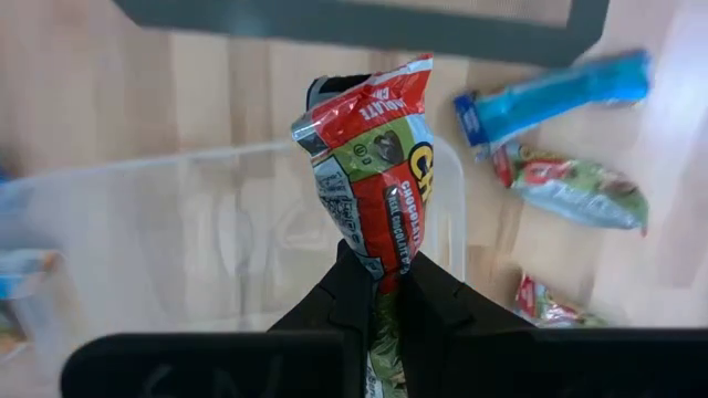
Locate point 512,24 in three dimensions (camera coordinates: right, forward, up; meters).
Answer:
(0.098, 0.219, 0.105)

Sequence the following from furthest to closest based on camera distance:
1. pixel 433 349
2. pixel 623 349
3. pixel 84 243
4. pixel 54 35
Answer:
1. pixel 84 243
2. pixel 54 35
3. pixel 433 349
4. pixel 623 349

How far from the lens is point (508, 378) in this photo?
41mm

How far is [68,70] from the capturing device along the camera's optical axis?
0.198 metres

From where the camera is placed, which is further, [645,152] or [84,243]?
[645,152]

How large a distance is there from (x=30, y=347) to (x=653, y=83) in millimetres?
454

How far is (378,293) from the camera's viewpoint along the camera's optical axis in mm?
87

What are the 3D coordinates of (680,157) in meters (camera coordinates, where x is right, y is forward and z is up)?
(0.238, 0.258, 0.028)

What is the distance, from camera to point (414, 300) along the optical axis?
76mm

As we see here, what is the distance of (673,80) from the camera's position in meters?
0.241

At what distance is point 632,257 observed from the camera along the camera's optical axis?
276mm

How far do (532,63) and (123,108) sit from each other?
0.250 metres

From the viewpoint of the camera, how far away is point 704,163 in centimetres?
26.1

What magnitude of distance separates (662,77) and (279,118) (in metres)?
0.255

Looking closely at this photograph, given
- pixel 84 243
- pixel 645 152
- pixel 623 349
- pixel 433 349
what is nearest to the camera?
pixel 623 349

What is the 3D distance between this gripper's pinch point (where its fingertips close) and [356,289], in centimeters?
3.7

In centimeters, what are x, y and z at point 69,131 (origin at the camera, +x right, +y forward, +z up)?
(-16.4, 20.6, 3.8)

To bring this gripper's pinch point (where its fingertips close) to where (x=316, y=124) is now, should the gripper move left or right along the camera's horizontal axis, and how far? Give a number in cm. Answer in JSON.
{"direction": "left", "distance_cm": 1.8}

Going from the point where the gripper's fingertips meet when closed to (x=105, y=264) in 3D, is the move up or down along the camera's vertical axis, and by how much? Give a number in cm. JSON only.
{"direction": "down", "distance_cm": 2.6}

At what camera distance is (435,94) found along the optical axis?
0.737ft

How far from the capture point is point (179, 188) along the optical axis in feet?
0.730

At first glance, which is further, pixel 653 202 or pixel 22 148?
pixel 653 202

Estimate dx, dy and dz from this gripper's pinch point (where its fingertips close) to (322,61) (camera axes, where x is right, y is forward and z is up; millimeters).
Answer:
(-28, 103, 98)

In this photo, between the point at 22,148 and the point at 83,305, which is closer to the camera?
the point at 22,148

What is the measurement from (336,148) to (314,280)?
7.32 inches

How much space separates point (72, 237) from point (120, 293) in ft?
0.152

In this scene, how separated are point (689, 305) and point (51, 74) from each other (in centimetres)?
48.3
